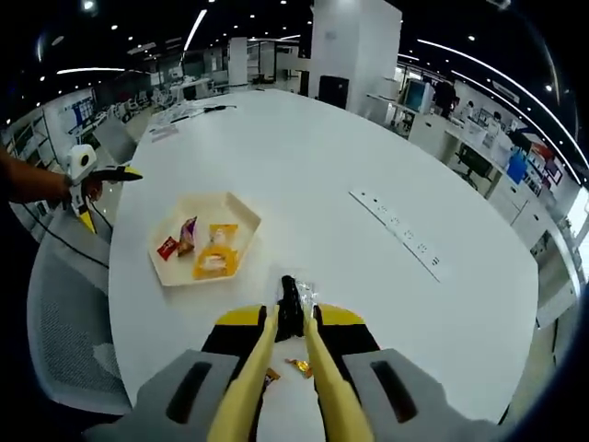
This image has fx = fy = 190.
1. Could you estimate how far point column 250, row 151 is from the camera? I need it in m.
0.576m
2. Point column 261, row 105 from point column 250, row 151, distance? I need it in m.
0.677m
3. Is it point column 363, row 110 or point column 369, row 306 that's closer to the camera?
Point column 369, row 306
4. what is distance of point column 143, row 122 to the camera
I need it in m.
3.733m
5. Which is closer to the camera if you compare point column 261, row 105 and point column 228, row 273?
Point column 228, row 273
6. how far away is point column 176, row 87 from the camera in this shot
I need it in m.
3.617m
